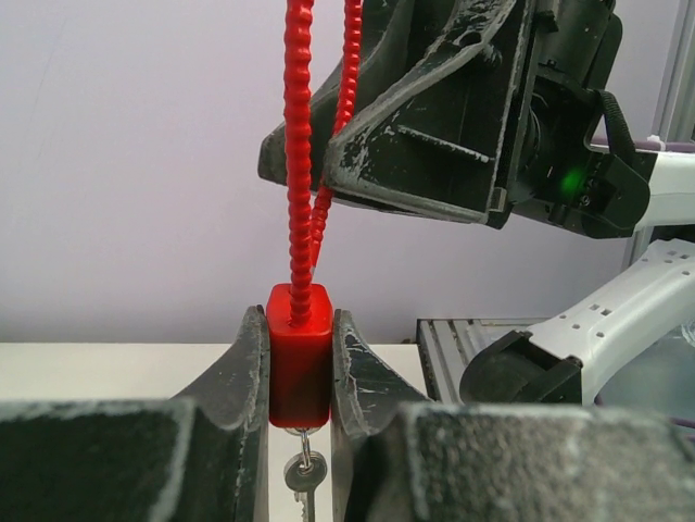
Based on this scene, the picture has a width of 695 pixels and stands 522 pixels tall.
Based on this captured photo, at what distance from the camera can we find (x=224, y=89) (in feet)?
1.968

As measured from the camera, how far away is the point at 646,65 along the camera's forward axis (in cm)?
60.0

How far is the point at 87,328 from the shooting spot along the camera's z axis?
73.1cm

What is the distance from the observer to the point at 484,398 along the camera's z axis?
1.225 feet

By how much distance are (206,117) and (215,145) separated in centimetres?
3.7

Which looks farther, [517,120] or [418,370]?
[418,370]

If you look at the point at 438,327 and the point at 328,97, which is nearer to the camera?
the point at 328,97

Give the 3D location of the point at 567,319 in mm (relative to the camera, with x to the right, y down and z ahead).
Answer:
(184, 49, 405)

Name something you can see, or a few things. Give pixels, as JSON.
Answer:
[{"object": "small silver metal key", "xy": [304, 476]}, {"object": "red ribbed flexible cable shackle", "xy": [298, 163]}]

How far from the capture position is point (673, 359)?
2.064 ft

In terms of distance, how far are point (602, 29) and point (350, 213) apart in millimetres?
438

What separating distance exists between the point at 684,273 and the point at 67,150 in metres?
0.727

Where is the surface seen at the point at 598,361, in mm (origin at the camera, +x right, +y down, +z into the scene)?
(191, 77, 369)

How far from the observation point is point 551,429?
3.5 cm

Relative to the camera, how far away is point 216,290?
0.708 m

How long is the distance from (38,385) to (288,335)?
636mm

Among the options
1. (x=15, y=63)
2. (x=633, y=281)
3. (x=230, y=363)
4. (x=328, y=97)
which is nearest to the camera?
(x=230, y=363)

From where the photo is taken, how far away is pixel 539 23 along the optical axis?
18.9 centimetres
